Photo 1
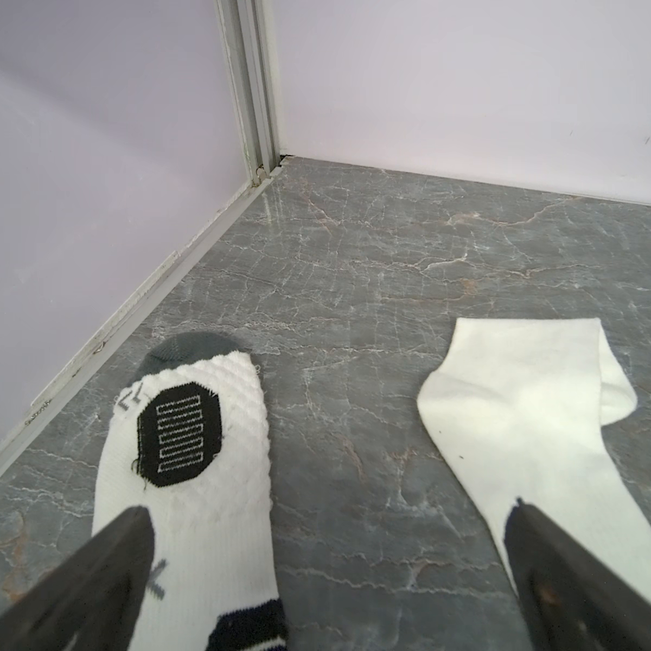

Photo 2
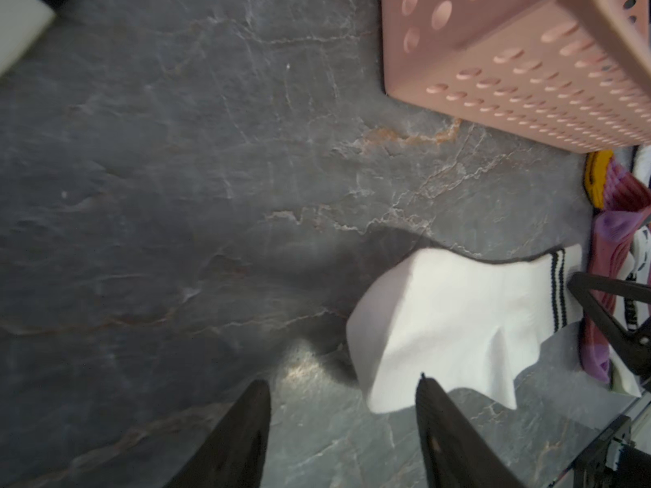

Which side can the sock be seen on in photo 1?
left
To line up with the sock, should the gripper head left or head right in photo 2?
right
